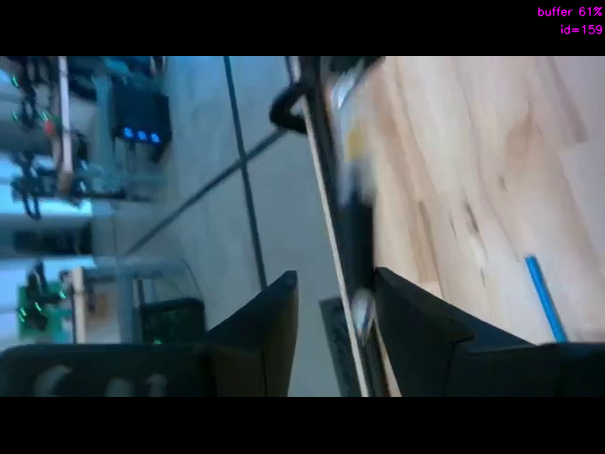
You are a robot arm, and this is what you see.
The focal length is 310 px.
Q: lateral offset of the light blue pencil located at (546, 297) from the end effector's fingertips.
The horizontal offset in the image from the tool tip to the light blue pencil located at (546, 297) is 200 millimeters to the right.
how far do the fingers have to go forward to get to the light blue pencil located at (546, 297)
Ignoring sideways offset, the light blue pencil located at (546, 297) is ahead of the fingertips along the gripper's axis by 133 millimeters.
